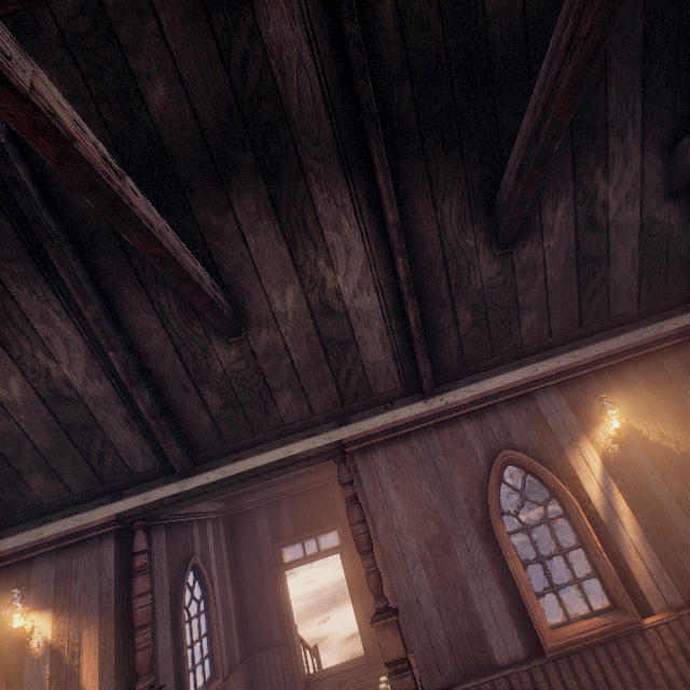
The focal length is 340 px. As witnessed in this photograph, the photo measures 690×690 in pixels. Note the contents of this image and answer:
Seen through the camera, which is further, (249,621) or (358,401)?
(249,621)

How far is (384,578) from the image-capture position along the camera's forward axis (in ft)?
26.0

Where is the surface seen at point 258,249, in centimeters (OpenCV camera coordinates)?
(-114, -126, 455)

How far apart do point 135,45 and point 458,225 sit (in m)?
4.26

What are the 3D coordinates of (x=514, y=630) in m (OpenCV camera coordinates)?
(2.07, 3.48, 4.21)

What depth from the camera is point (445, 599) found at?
14.5 feet

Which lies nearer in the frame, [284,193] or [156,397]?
[284,193]

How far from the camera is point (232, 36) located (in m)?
3.77

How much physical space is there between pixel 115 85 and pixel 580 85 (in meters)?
4.66

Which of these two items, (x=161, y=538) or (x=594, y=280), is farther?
(x=161, y=538)

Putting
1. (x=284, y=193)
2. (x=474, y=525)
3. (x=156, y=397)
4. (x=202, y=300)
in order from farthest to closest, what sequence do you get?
1. (x=156, y=397)
2. (x=474, y=525)
3. (x=284, y=193)
4. (x=202, y=300)

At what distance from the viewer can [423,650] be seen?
4.24m

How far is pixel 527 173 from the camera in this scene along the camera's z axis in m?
3.76

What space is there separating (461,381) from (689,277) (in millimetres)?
3938

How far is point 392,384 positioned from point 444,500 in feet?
5.93

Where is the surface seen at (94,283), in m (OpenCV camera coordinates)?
(-3.23, -0.80, 4.45)

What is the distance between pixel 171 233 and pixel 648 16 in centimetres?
616

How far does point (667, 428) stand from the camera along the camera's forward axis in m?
4.88

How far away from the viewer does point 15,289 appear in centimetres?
436

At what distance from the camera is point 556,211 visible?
4.86 meters

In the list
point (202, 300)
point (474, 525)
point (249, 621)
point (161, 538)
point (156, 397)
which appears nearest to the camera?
point (202, 300)

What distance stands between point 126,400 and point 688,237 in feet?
28.7

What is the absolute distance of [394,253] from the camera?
15.0 ft
